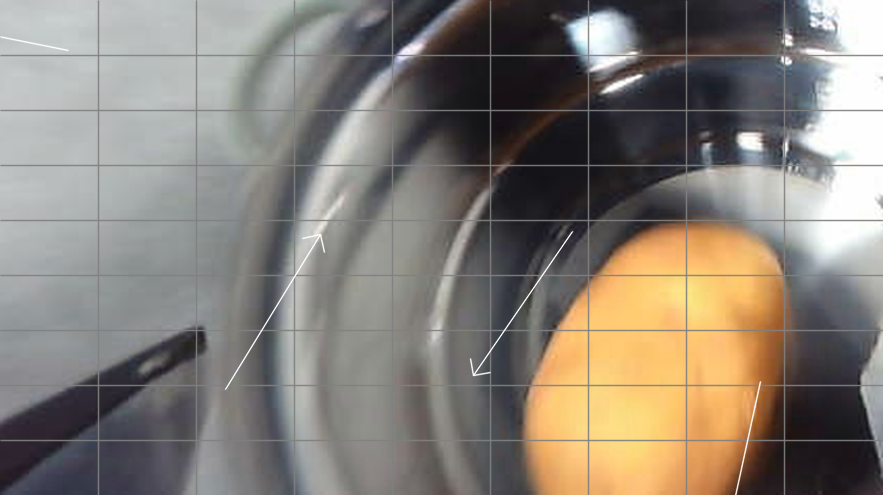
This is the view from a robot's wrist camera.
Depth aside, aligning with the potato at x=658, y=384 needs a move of 2.9 cm to the right and 5.9 cm down.
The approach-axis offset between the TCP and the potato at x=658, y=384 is 8.0 cm.
